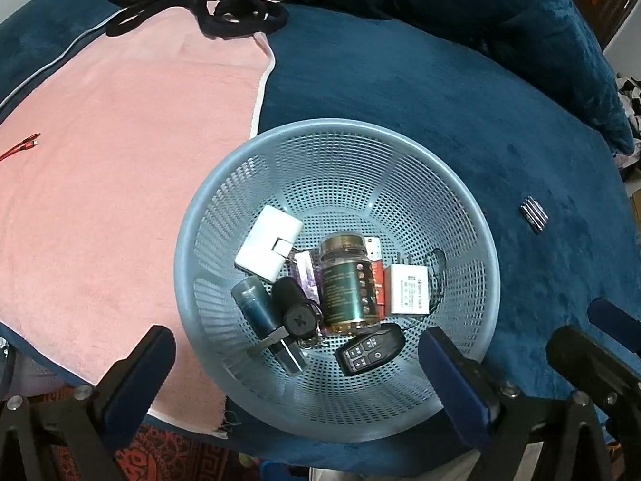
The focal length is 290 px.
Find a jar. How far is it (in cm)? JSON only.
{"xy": [349, 305], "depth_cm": 22.1}
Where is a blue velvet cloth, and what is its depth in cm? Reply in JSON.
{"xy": [508, 140], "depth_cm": 38.8}
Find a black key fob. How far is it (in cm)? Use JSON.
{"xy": [370, 350], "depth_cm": 24.0}
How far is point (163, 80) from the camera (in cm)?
35.0
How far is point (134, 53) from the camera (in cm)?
38.1
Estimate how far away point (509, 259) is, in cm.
29.8
